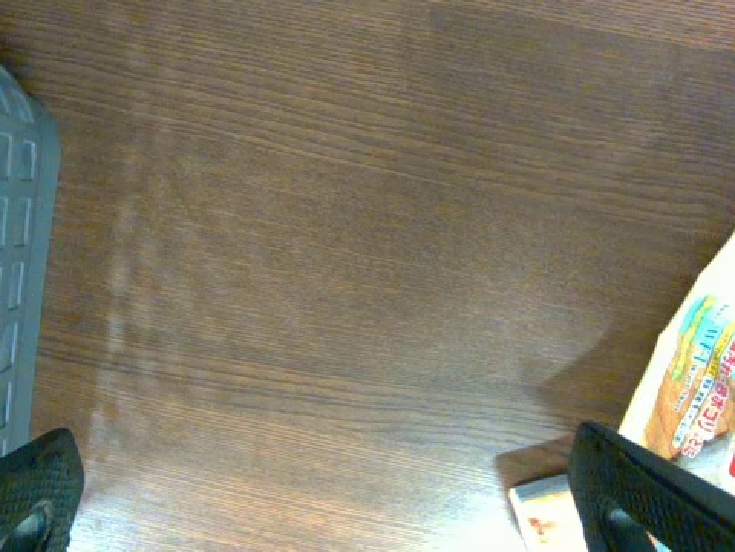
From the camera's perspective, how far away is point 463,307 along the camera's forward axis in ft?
1.071

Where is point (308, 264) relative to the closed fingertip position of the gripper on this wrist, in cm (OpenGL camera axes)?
(-3.0, 4.1, -22.7)

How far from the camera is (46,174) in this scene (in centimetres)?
28.9

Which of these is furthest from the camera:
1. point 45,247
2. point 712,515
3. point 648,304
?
point 648,304

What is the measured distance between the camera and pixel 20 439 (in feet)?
1.020

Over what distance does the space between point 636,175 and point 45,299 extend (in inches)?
15.42

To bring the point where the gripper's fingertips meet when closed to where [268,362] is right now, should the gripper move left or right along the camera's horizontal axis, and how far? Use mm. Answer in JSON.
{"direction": "left", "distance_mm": 58}

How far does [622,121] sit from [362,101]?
0.160 metres

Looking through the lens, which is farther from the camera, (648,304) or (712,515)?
(648,304)

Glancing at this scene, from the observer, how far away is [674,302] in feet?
1.079

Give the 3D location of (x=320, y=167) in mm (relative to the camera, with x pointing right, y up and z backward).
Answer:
(-30, 68, -314)

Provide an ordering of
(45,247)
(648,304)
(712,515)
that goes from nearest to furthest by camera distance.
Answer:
(712,515)
(45,247)
(648,304)

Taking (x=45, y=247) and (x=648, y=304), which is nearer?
(x=45, y=247)

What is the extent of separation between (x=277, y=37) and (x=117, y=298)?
0.651 ft

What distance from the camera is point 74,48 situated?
302 mm

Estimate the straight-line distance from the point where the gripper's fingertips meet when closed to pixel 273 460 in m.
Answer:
0.265

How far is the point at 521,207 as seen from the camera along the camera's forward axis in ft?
1.049

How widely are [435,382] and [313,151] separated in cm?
17.0

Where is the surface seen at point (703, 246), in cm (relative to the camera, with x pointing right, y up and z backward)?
(20.9, 1.9, -32.5)

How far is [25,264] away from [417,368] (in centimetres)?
24.9

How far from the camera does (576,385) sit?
33.4 cm

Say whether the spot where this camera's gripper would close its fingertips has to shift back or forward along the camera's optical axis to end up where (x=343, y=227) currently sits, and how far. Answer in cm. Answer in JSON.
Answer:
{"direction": "forward", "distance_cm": 22.4}

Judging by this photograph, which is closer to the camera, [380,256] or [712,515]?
[712,515]

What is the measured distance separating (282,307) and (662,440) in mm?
243

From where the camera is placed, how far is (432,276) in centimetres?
32.4

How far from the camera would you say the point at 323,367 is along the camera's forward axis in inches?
12.96

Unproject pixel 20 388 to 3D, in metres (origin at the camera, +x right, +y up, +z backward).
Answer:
(-0.221, -0.072, -0.298)
